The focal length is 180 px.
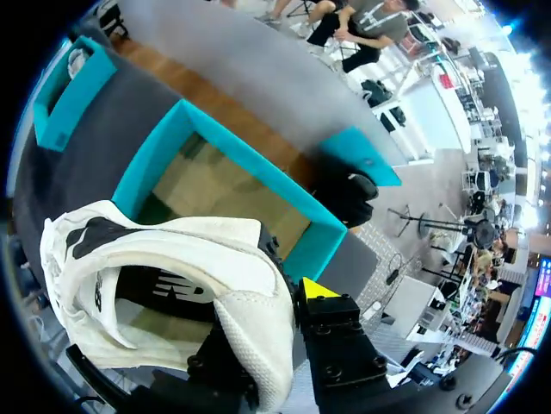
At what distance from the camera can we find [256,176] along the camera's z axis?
38.1cm

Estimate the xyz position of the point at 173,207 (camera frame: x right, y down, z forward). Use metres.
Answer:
(-0.248, -0.010, 0.337)

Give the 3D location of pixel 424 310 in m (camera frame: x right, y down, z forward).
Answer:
(1.469, 1.056, 1.326)

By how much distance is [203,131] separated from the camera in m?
0.298

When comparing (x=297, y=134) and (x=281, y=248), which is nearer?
(x=281, y=248)

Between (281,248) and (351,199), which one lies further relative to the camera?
(351,199)

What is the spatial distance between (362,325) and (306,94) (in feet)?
7.273

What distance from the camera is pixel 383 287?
5.600 ft

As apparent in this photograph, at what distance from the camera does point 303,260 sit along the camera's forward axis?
0.374 m

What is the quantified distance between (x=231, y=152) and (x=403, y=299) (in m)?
2.281

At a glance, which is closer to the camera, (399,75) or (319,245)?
(319,245)

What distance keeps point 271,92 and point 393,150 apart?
0.636 m

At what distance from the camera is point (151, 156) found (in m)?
0.235

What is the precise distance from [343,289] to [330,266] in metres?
0.105

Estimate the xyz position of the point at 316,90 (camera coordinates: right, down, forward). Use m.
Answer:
(0.117, -0.496, 0.618)

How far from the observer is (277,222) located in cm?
41.8

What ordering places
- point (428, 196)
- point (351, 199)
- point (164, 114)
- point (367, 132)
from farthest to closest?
point (428, 196), point (351, 199), point (367, 132), point (164, 114)

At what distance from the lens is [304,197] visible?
1.025ft

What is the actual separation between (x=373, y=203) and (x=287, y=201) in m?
1.358

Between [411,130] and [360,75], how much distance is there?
0.868 meters

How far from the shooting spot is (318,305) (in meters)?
0.078

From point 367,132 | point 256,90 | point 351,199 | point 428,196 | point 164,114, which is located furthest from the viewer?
point 428,196

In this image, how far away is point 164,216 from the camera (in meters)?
0.331
